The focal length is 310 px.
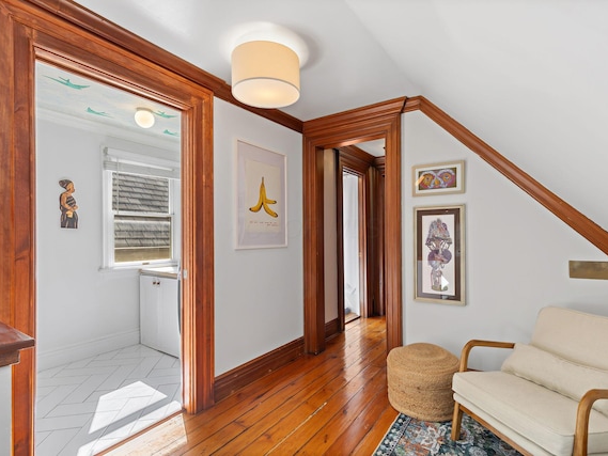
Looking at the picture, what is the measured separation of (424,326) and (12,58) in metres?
3.15

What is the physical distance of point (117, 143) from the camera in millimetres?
3502

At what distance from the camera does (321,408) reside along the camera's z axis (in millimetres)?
2230

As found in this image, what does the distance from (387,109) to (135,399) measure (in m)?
3.16

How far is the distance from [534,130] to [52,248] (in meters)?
4.00

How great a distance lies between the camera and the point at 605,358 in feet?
5.18

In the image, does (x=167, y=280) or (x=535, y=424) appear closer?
(x=535, y=424)

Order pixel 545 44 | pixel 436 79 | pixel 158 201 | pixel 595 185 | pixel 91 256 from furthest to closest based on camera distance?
pixel 158 201, pixel 91 256, pixel 436 79, pixel 595 185, pixel 545 44

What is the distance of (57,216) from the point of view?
3070 millimetres

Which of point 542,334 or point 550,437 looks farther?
point 542,334

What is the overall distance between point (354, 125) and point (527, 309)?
7.01 ft

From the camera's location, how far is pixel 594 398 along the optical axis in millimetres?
1267

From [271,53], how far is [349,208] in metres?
3.29

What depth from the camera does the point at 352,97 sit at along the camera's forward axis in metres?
2.71

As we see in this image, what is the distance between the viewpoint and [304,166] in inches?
131

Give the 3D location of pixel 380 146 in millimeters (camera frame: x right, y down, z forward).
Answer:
(1052, -1106, 4197)

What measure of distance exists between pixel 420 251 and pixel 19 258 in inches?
104

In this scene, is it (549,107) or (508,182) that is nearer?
(549,107)

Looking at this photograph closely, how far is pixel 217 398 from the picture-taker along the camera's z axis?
7.72ft

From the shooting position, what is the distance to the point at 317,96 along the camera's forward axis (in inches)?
106

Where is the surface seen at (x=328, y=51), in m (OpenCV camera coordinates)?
(0.16, -1.13, 1.99)

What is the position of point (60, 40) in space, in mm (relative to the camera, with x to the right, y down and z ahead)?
(-1241, -960, 1622)

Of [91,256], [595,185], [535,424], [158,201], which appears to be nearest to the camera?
[535,424]
